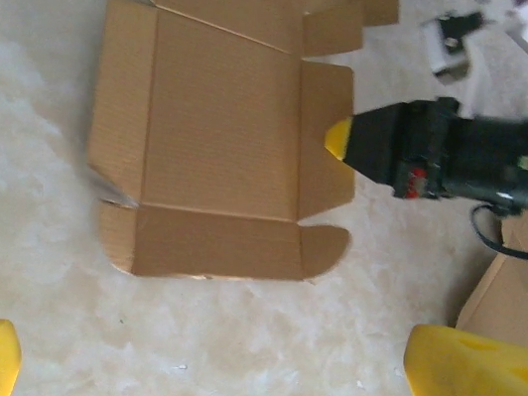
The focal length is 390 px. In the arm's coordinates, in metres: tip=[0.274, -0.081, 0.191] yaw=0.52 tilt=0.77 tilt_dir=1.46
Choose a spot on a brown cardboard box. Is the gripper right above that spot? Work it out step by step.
Brown cardboard box: pixel (213, 114)
Going straight down, the gripper lands at: (71, 288)
Gap right in the image: about 0.101 m
Gap up in the image: about 0.132 m
Image right, in the arm's axes = (cos(yaw), sin(yaw)) = (cos(0.52), sin(0.52)) = (0.868, 0.497)
Image up, in the arm's axes = (-sin(yaw), cos(yaw)) = (-0.497, 0.868)
Move = gap right * image right + gap up * image up = 0.101 * (0.868, 0.497) + 0.132 * (-0.497, 0.868) = (0.022, 0.165) m
Goal = tip + move = (0.274, -0.081) + (0.022, 0.165) = (0.296, 0.084) m
Distance to move = sqrt(0.022^2 + 0.165^2) = 0.166 m
Lined up (within 0.02 m)? 0.166 >= 0.02, so no
